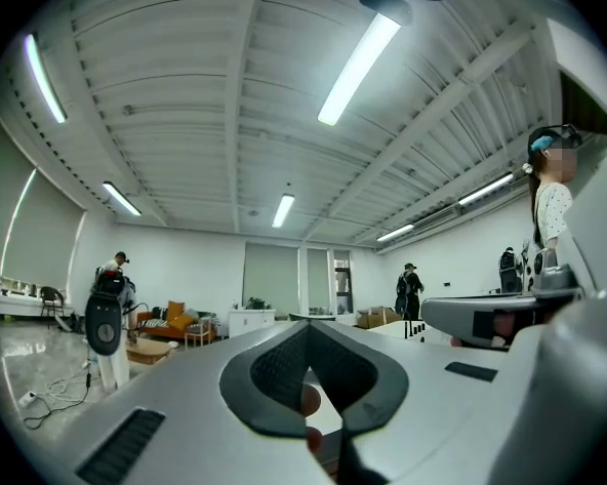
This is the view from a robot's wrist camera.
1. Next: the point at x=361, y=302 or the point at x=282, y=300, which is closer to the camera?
The point at x=282, y=300 sits closer.
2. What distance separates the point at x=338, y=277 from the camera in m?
I'd say 4.96 m.
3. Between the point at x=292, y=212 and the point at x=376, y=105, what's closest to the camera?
The closer one is the point at x=376, y=105.
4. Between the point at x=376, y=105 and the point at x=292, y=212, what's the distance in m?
~2.50 m
